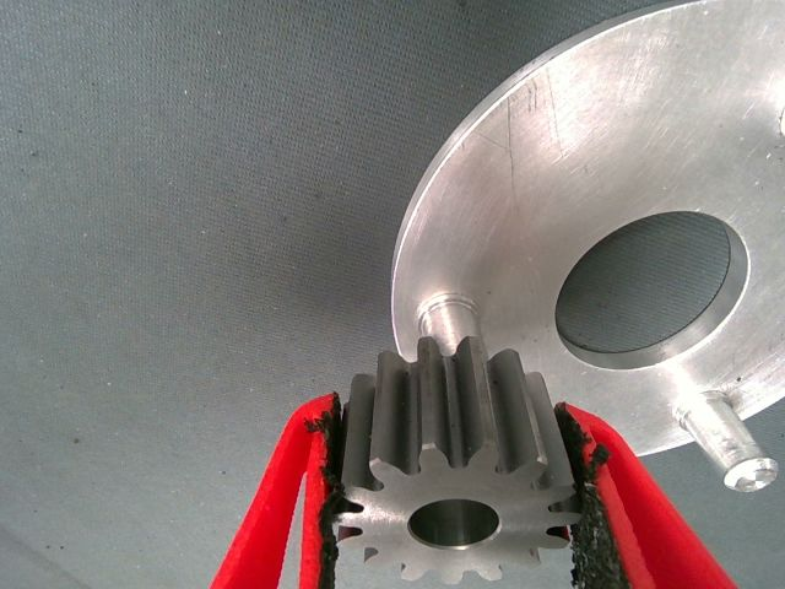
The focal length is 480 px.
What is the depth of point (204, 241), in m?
0.112
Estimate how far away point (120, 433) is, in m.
0.147
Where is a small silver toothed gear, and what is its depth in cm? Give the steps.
Location: (456, 477)
Endpoints: (344, 460), (567, 460)
Apparent size = 567 − 344 = 223 px
True size ≈ 3.6 cm
Depth = focal length × true size / apparent size = 480 × 3.6 / 223 = 7.7 cm
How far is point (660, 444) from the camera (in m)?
0.151
